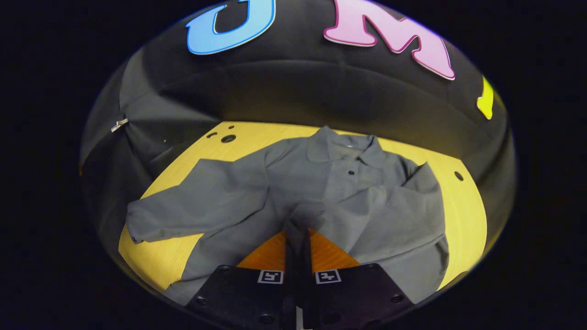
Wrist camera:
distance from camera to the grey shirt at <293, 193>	11 inches.
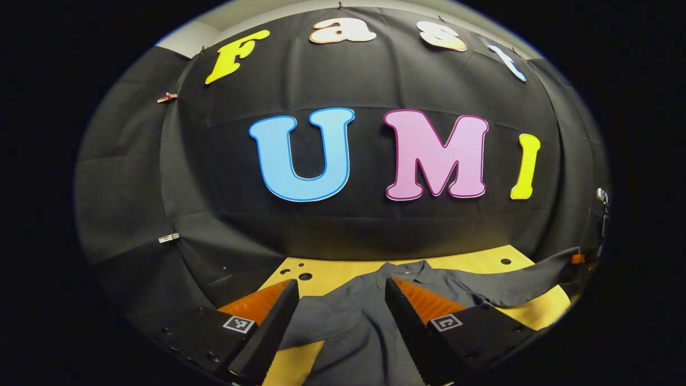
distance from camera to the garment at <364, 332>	12 inches.
